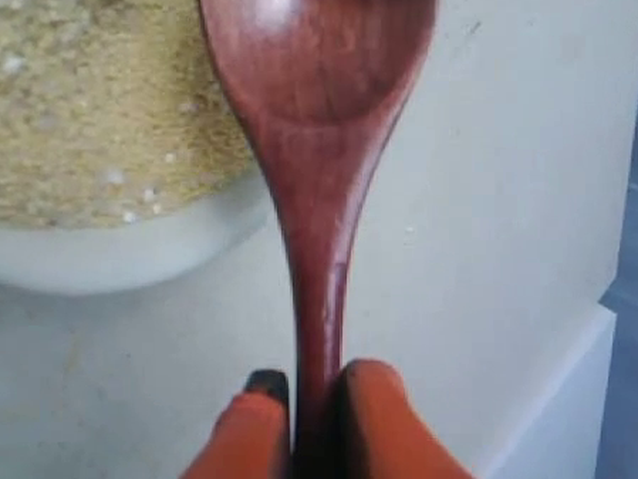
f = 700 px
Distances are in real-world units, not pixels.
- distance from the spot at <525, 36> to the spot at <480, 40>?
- 4.1 cm.
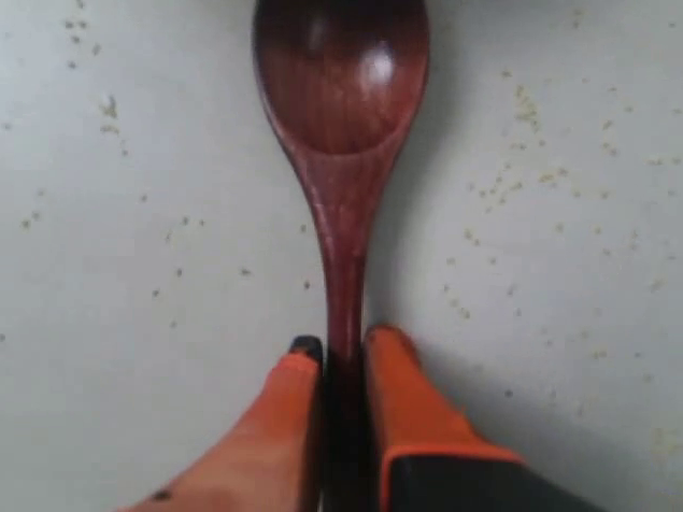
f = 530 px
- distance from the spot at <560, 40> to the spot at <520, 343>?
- 7.6 cm.
